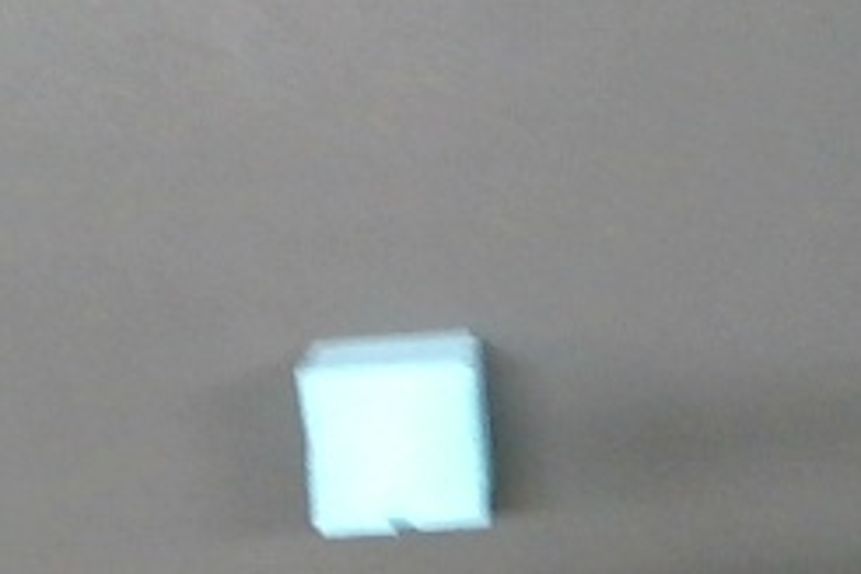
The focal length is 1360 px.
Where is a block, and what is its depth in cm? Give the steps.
Position in the image: (393, 400)
Edges: (305, 440), (486, 429)
Apparent size = √((486 - 305)² + (440 - 429)²) = 181 px
Actual size ≈ 6.4 cm
Distance from the camera = focal length × actual size / apparent size = 1360 × 6.4 / 181 = 48.1 cm
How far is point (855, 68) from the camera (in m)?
0.503
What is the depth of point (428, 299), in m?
0.528
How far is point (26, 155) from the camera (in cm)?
51.8
